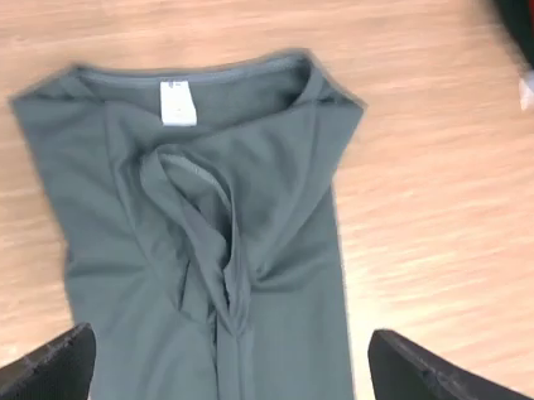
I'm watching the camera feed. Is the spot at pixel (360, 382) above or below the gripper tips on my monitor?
The spot at pixel (360, 382) appears below the gripper tips in the photo.
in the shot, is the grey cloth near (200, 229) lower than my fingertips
No.
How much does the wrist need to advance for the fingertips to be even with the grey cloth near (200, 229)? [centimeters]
The grey cloth near (200, 229) is 17.8 cm ahead.
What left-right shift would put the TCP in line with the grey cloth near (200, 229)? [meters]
Roughly 0.030 m to the left for the grey cloth near (200, 229).
